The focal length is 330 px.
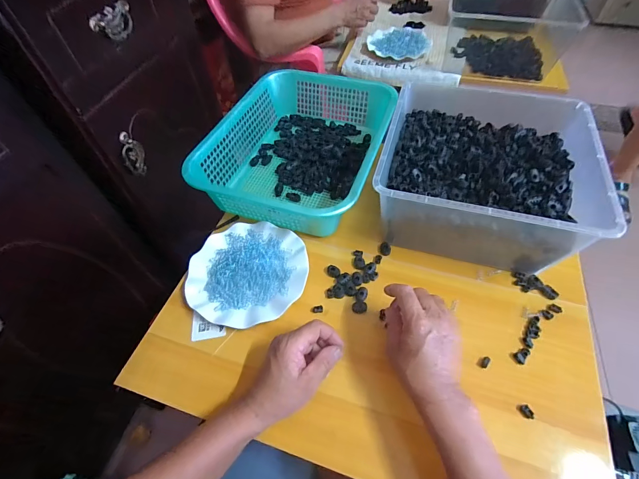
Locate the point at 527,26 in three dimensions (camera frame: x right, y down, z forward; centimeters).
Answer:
(60.5, -62.0, 94.8)

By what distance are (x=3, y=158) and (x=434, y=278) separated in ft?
2.091

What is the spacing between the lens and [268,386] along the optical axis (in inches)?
14.31

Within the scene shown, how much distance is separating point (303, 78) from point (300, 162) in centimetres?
21.7

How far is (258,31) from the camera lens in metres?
0.907

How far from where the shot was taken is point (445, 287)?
50.6cm

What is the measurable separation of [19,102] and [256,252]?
387 mm

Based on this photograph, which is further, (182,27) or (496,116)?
(182,27)

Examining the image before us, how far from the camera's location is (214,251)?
537 mm

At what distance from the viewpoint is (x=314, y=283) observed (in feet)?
1.675

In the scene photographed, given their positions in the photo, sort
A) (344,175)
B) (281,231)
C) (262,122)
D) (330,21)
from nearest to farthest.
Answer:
(281,231)
(344,175)
(262,122)
(330,21)

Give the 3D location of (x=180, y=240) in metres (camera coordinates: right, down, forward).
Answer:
(-0.353, 0.004, 0.825)

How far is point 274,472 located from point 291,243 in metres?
0.323

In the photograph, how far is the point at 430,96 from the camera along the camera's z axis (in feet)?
1.967

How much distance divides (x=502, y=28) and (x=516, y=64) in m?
0.203

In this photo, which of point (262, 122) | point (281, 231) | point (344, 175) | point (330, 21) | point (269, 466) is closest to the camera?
point (269, 466)

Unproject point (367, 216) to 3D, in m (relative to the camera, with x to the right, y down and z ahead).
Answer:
(0.087, -0.040, 0.585)

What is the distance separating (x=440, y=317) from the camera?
364 millimetres

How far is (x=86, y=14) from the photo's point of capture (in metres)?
0.483

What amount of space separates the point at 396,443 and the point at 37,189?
63.2 centimetres

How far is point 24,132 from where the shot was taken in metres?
0.461

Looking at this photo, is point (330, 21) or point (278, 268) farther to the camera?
point (330, 21)

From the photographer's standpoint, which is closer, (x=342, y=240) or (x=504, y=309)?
(x=504, y=309)
